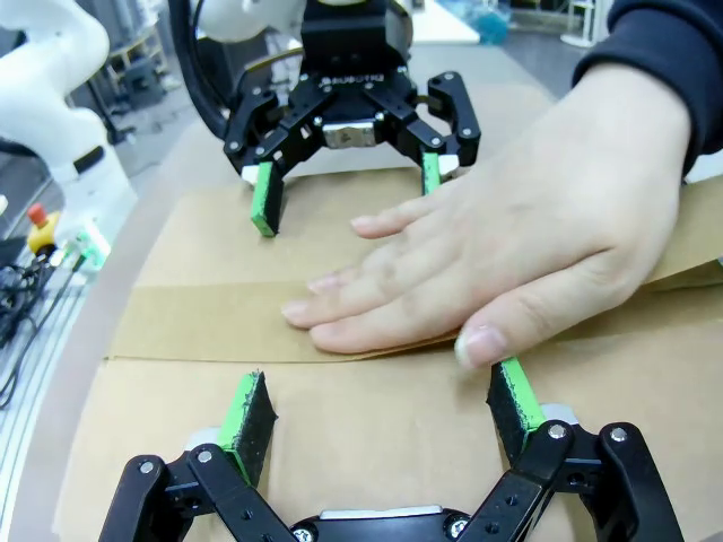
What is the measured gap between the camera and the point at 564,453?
3.23 inches

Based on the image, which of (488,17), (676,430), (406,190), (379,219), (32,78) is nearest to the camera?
(676,430)

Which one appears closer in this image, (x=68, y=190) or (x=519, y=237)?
(x=519, y=237)

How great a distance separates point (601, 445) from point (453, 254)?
0.285ft

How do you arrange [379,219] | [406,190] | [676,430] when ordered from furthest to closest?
[406,190], [379,219], [676,430]

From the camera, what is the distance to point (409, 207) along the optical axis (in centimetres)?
19.0

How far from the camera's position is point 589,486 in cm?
8.6

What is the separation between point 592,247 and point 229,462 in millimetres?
124

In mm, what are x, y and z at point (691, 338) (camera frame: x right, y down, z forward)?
(157, 28, 150)

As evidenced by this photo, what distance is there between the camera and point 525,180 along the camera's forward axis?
0.138 m

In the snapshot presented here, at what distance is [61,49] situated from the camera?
1.306ft

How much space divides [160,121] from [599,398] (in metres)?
3.522

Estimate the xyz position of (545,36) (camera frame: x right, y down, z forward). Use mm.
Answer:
(2109, -2800, 3845)

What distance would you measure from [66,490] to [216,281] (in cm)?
13.1

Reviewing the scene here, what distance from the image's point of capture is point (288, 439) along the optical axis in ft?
0.476

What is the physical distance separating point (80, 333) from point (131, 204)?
0.332m

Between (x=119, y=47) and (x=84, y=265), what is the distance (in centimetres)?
429.2

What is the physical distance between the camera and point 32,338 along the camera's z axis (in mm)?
514

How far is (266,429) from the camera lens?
127 millimetres

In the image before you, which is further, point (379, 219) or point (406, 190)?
point (406, 190)

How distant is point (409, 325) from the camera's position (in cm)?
15.3

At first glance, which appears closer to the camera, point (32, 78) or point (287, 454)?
point (287, 454)

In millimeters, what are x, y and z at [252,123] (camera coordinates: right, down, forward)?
(-67, -96, 236)
